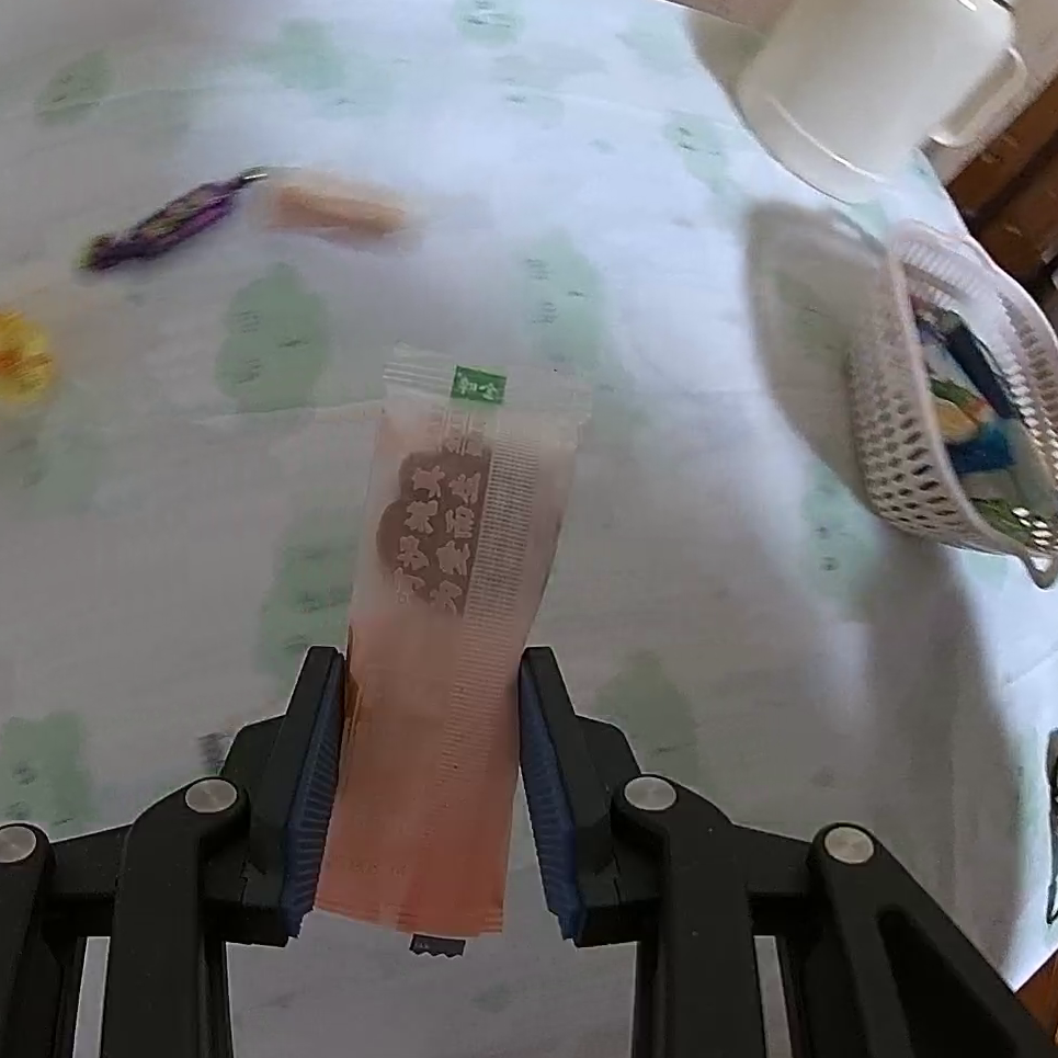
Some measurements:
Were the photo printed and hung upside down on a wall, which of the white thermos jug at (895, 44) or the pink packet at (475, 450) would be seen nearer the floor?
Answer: The white thermos jug
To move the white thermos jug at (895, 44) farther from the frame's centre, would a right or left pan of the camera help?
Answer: Left
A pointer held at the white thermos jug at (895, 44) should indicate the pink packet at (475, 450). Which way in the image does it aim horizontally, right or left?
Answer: Left
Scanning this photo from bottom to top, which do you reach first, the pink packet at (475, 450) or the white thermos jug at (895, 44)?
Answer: The pink packet
